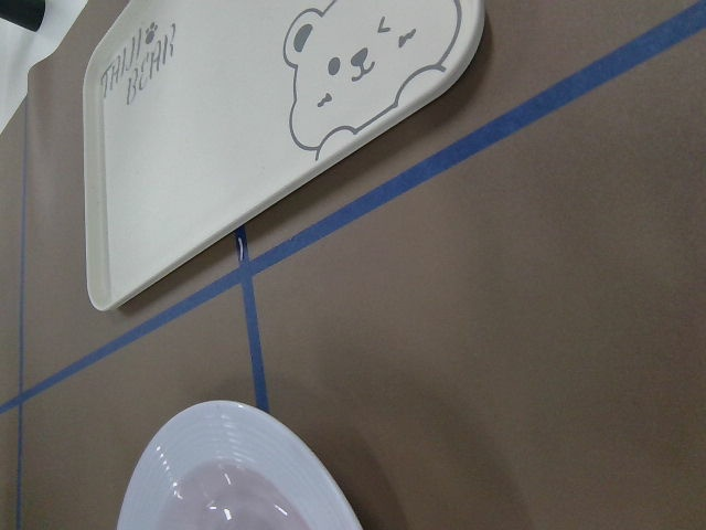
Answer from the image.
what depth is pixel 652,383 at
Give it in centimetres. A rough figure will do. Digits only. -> 17
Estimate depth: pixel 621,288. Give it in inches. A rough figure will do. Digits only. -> 7
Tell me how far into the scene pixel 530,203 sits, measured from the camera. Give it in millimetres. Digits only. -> 201
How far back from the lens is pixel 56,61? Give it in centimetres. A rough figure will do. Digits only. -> 60
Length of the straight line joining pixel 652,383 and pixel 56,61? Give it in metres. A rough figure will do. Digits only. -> 0.69
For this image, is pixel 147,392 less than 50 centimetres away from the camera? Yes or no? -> yes
